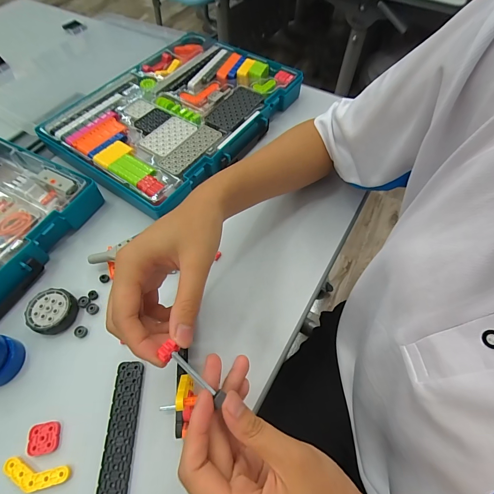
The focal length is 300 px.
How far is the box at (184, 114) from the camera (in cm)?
48.8
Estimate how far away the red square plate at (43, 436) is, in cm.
27.8
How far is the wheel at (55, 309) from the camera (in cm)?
33.3
